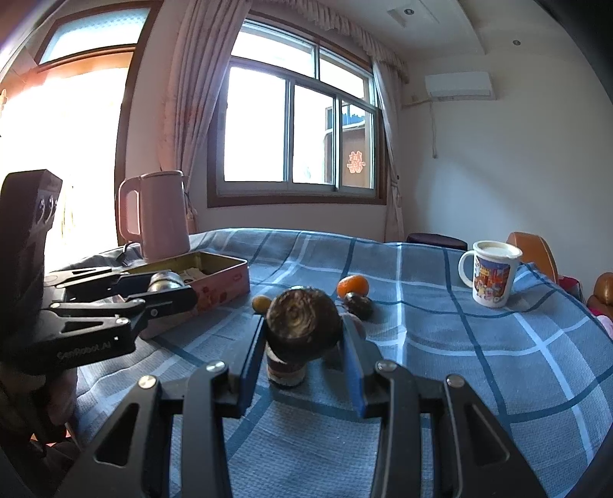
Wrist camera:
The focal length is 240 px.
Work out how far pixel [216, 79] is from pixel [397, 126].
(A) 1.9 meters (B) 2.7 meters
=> A
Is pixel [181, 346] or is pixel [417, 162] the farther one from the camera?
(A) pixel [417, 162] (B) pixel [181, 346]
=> A
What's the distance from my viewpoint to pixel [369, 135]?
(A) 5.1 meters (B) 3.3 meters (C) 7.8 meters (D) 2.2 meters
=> D
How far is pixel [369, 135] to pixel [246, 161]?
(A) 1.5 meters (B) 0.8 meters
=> A
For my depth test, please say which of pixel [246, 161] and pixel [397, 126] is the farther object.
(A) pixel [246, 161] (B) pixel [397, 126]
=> B
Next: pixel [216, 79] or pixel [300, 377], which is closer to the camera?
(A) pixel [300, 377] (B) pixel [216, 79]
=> A
